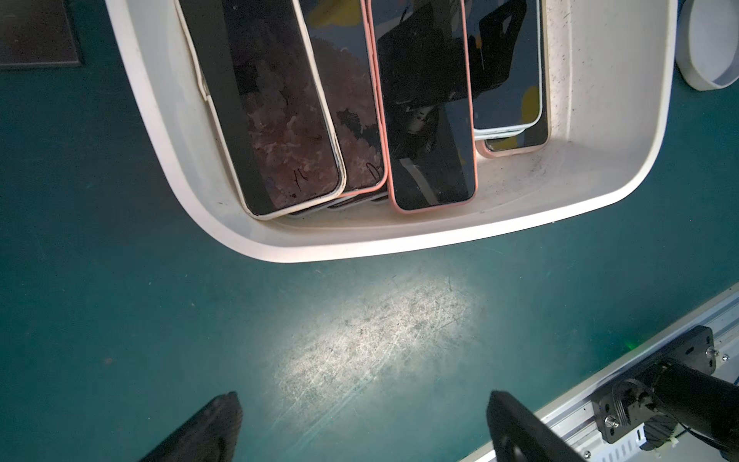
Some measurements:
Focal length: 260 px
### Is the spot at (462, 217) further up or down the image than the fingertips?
up

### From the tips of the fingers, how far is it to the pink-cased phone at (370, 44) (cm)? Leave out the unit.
19.5

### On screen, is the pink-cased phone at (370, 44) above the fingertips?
yes

